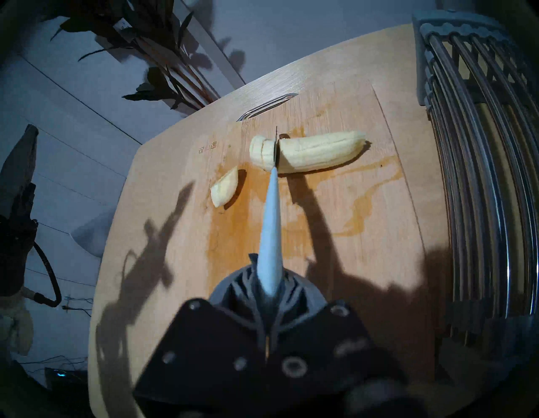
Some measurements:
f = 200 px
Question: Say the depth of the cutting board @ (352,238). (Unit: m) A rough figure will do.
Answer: Approx. 0.15 m.

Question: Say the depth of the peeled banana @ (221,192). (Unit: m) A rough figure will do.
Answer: Approx. 0.21 m.

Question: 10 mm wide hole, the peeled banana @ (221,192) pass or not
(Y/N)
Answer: N.

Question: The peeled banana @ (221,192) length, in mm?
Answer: Approx. 36 mm.

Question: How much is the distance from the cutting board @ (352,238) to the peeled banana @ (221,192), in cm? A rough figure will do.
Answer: Approx. 13 cm.

